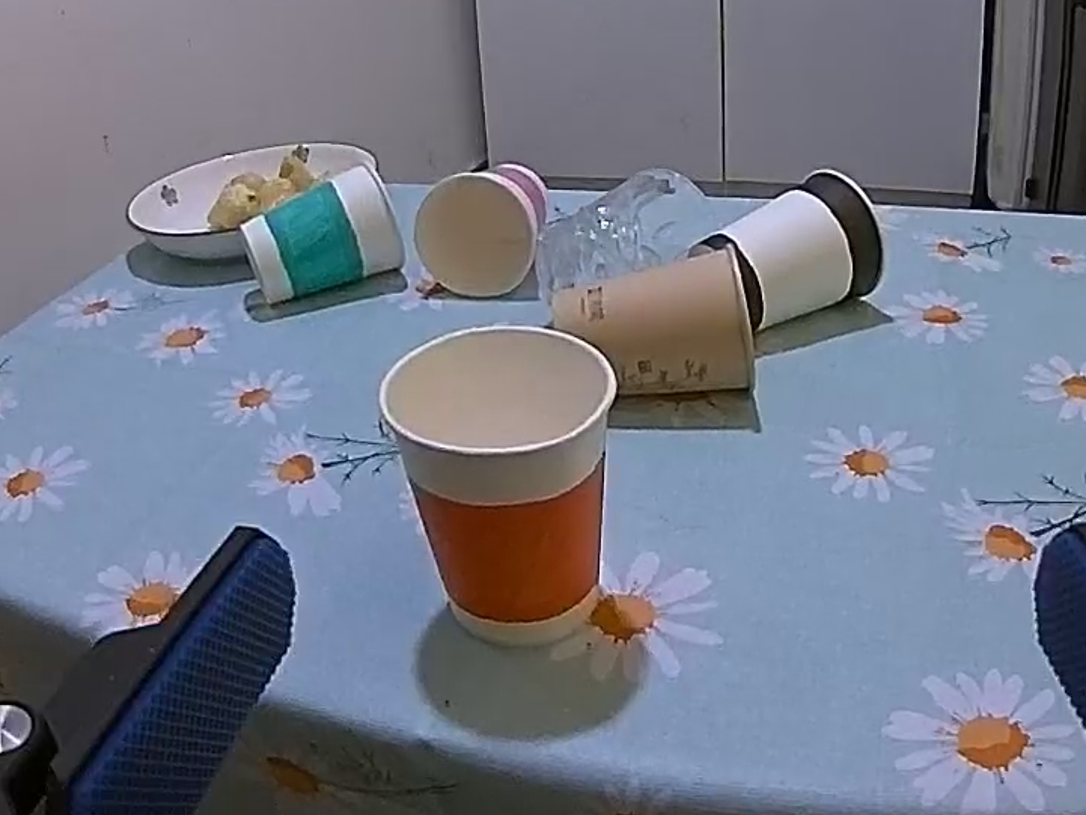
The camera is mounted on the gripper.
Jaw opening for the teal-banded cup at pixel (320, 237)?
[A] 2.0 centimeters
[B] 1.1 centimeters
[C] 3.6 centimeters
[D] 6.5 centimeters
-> [D] 6.5 centimeters
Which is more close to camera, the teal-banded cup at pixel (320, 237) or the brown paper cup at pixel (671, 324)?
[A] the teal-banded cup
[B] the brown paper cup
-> [B] the brown paper cup
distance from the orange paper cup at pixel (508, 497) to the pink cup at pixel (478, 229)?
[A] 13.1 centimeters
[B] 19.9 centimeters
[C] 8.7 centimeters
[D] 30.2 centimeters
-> [D] 30.2 centimeters
